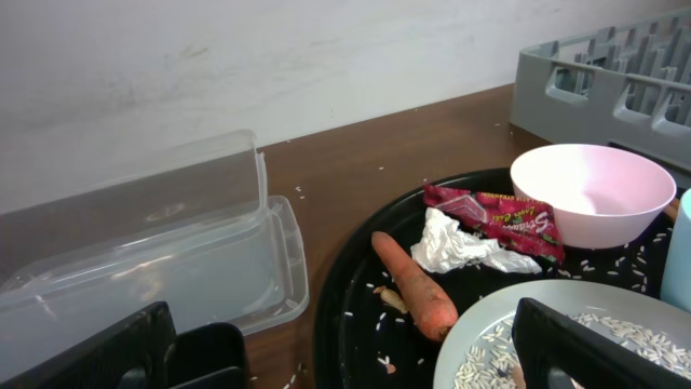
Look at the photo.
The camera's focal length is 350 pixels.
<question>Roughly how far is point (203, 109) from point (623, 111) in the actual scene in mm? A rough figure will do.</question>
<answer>approximately 558 millimetres</answer>
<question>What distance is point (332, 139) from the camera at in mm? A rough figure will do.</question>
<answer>approximately 588 millimetres</answer>
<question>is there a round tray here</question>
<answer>yes</answer>
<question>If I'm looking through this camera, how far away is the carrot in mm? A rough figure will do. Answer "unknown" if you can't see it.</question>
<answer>approximately 263 millimetres</answer>
